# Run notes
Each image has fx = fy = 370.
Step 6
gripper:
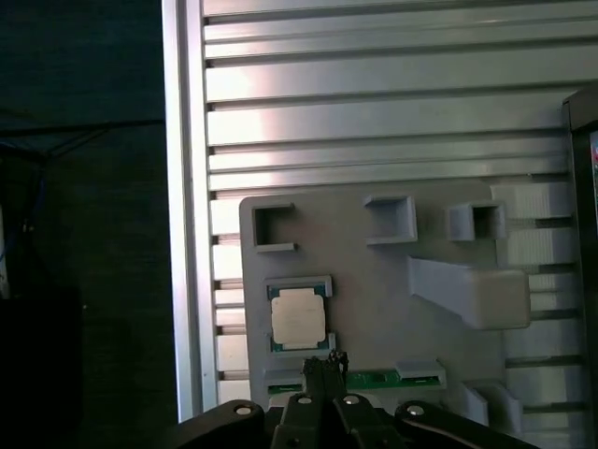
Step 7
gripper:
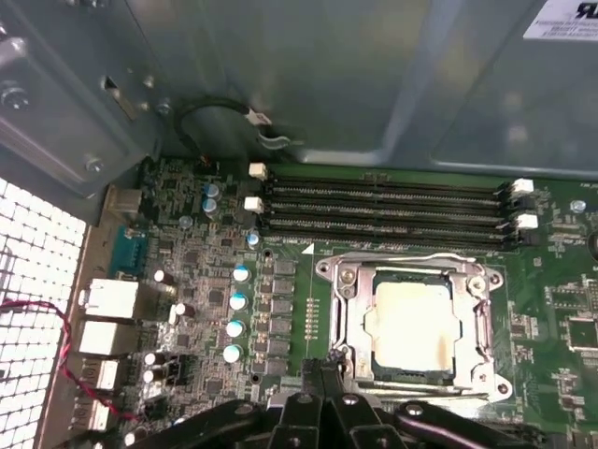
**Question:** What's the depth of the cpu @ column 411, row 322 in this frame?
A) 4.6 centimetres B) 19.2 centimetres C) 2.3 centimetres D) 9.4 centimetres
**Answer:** B

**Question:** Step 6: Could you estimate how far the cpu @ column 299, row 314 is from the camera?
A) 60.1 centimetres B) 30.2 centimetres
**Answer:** B

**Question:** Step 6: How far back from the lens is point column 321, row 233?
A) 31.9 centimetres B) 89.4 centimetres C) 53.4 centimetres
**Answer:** A

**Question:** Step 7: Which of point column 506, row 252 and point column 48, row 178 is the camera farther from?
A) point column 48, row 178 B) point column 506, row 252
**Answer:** B

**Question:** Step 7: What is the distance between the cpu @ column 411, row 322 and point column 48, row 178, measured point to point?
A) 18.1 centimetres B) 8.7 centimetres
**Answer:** A

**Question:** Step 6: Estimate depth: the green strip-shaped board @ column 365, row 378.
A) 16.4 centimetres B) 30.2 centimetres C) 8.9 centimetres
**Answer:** B

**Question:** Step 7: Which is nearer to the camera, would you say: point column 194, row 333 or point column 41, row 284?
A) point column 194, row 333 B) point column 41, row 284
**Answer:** B

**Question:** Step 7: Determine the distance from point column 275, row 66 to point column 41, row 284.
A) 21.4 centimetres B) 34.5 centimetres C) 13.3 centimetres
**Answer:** C

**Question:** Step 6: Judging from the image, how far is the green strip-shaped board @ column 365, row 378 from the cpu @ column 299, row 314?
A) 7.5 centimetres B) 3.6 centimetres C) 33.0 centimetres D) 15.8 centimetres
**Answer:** A

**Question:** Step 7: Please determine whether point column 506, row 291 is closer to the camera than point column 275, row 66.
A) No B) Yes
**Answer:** A

